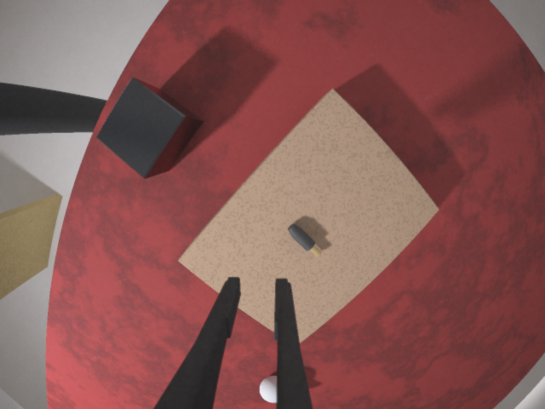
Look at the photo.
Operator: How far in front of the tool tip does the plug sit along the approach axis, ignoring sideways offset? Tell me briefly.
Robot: The plug is 73 mm ahead.
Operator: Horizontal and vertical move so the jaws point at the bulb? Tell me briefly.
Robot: It needs 2 mm to the right and 207 mm down.
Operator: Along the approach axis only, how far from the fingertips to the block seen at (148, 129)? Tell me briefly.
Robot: Looks like 61 mm.
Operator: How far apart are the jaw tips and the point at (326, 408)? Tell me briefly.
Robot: Estimated at 344 mm.
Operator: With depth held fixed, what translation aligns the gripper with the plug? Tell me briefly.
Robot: That's 30 mm to the right and 0 mm up.
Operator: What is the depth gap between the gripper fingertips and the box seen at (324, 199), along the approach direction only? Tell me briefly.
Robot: The box seen at (324, 199): 83 mm.
